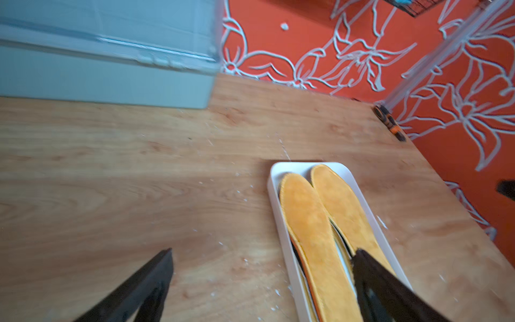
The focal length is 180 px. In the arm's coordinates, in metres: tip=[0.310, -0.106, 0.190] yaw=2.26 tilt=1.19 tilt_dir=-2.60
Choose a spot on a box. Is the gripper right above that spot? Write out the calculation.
Box: at (274, 195)
Going straight down, the gripper lands at: (212, 291)
Gap right in the picture ≈ 0.075 m
Gap up in the picture ≈ 0.119 m
Picture right, in the arm's axes = (cos(yaw), sin(yaw)) = (cos(2.26), sin(2.26)) = (-0.636, 0.772)
Picture up, in the arm's axes = (-sin(yaw), cos(yaw)) = (-0.772, -0.636)
Move = gap right × picture right + gap up × picture up = 0.075 × (-0.636, 0.772) + 0.119 × (-0.772, -0.636) = (-0.140, -0.018) m
Goal = tip + move = (0.310, -0.106) + (-0.140, -0.018) = (0.170, -0.124) m
Length of the move = √((-0.140)² + (-0.018)²) = 0.141 m
Lined up (within 0.02 m)? 0.141 ≥ 0.02, so no
